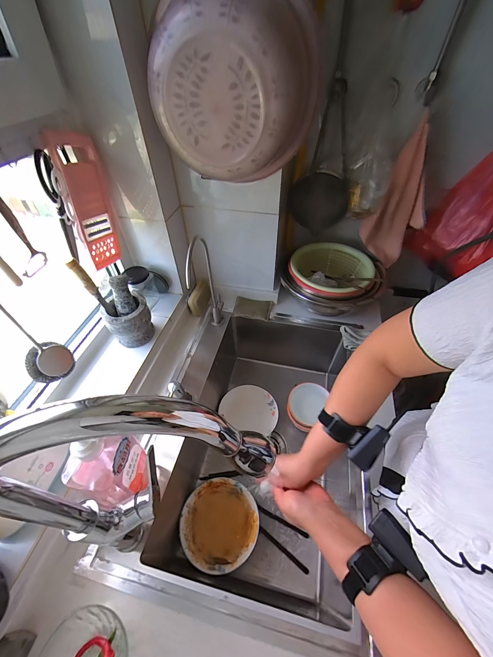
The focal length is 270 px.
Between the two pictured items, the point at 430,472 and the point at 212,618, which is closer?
the point at 430,472

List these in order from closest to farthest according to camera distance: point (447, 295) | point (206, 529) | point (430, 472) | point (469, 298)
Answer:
1. point (469, 298)
2. point (447, 295)
3. point (430, 472)
4. point (206, 529)

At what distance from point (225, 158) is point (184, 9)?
0.591ft

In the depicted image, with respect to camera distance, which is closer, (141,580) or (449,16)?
(141,580)

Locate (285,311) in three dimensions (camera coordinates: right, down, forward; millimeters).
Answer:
(124, -53, 847)

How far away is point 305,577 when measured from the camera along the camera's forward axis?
583 mm

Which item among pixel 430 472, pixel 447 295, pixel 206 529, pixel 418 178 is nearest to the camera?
pixel 447 295

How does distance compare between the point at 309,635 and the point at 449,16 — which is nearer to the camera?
the point at 309,635

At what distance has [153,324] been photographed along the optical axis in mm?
732

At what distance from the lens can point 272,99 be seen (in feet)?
1.347

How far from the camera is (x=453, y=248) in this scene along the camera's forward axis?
76.3 cm

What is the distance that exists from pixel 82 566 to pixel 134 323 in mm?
448

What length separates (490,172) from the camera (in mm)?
670

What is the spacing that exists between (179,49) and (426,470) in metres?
0.659

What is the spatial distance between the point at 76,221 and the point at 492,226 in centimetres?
98.7

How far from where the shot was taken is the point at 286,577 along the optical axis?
58.1 cm

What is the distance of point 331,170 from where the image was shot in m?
0.774

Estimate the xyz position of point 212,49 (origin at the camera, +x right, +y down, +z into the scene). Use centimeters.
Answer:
(-4.7, -38.6, 37.4)

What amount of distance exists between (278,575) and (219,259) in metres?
0.803

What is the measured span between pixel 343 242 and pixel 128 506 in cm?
93.7

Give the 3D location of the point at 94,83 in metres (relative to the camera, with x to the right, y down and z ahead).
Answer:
(-0.311, -0.499, 0.550)

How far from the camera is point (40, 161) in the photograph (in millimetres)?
466

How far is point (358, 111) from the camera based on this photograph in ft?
2.239
